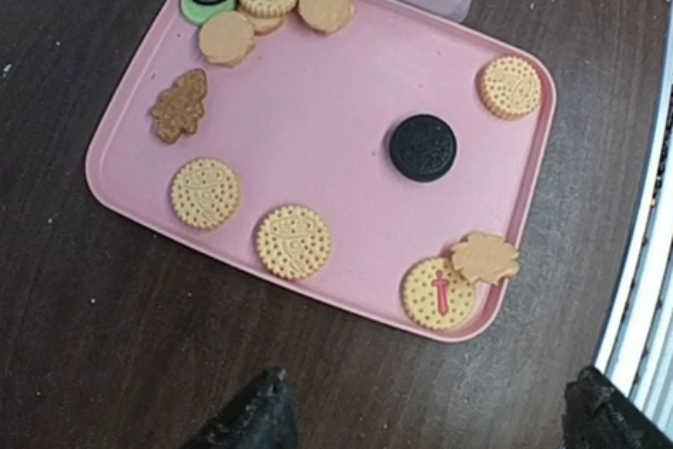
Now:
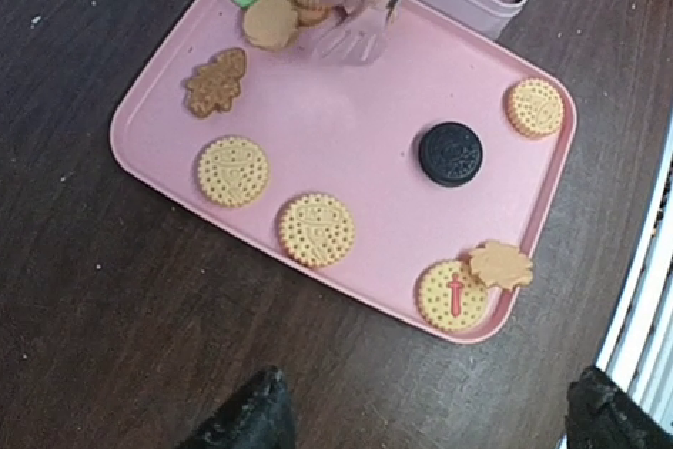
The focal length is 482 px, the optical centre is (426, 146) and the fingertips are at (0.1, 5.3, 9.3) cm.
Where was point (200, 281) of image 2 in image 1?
[188, 304]
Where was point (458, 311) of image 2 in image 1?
[446, 309]
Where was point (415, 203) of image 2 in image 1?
[391, 202]
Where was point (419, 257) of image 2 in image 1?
[401, 258]
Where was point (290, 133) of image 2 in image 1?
[257, 147]
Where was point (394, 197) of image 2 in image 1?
[368, 199]
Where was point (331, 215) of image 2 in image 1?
[305, 226]
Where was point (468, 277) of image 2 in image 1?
[453, 273]
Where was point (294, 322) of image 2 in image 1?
[282, 335]
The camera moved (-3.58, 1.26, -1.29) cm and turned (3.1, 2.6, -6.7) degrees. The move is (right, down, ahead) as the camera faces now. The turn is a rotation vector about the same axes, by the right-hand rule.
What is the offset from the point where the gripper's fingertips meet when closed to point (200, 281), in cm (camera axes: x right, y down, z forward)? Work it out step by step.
Match in image 1: (188, 304)
Lens distortion: too large to triangulate
Estimated depth ≈ 28.2 cm
Right of the camera ≈ -14.7 cm
Down from the camera ≈ 8.8 cm
From the fingertips = (right, down, depth) − fingertips = (-14.7, 8.8, 28.2) − (0.1, 5.3, 9.3) = (-14.8, 3.5, 18.9) cm
Is that point where the fingertips would close? no
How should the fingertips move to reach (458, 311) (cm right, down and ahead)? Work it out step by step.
Match in image 1: (446, 309)
Lens distortion: small
Without the rotation = (446, 309) rotated by (-3.1, -2.6, 6.7) degrees = (403, 339)
Parallax in x = 403 − 458 = -55 px
Pixels from centre = 403 − 426 = -23 px
Depth = (focal length × move right − pixels from centre × move ahead) ÷ parallax = (482 × (-3.58) − (-23) × (-1.29)) ÷ (-55) = (-1725.56 − 29.67) ÷ (-55) = -1755.23 ÷ (-55) = 31.9 cm
Right of the camera ≈ 2.2 cm
Down from the camera ≈ 11.4 cm
From the fingertips = (right, down, depth) − fingertips = (2.2, 11.4, 31.9) − (0.1, 5.3, 9.3) = (2.1, 6.1, 22.6) cm
Is that point where the fingertips would close? no
